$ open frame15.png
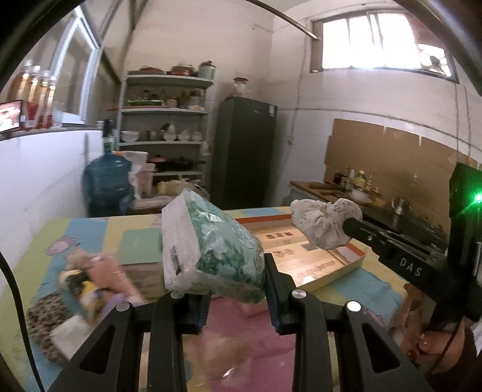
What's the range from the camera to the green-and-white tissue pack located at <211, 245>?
0.07 m
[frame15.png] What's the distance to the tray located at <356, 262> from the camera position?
0.31 m
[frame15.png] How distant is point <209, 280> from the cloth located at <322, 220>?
0.15 m
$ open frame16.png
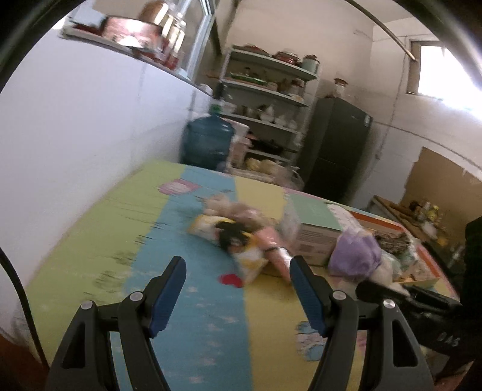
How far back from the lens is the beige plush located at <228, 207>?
0.27 m
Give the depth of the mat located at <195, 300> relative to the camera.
0.16 m
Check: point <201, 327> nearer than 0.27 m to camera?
Yes
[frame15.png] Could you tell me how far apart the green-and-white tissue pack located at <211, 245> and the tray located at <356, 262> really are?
0.35 m
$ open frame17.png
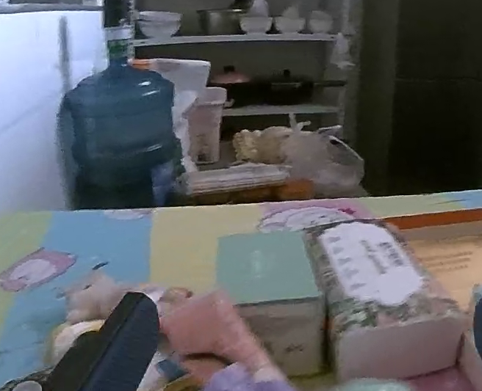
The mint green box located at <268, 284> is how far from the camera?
0.27 m
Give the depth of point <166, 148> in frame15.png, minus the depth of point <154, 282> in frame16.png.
1.86 m
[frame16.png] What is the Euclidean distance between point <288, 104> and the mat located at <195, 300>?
2.27 m
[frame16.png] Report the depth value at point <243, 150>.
1.40 m
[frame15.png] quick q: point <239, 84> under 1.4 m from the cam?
No
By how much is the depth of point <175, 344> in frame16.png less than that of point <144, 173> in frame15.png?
1.12 m
